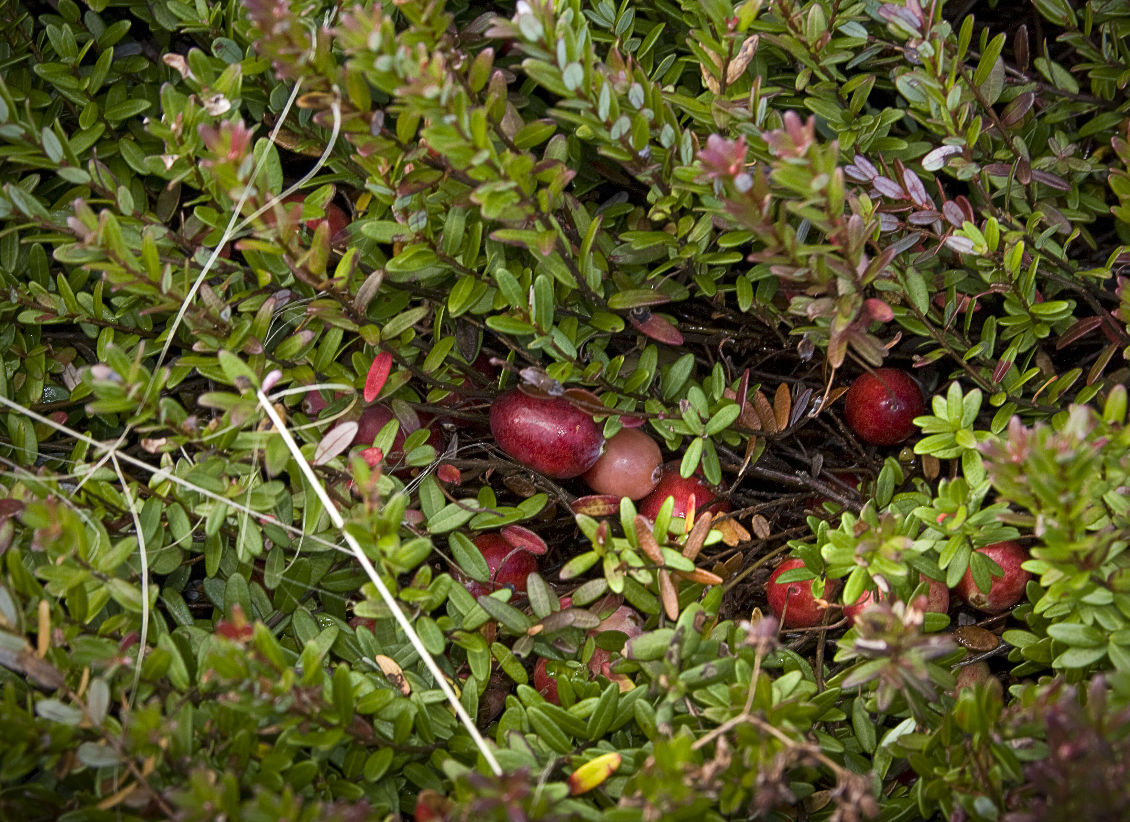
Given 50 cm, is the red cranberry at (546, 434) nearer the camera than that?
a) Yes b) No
a
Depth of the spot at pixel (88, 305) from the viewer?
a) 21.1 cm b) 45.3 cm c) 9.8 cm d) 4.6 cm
a
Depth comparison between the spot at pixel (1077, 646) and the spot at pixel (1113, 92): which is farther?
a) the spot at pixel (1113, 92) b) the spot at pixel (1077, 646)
a
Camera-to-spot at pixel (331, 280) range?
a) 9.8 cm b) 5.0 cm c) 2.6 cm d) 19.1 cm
d
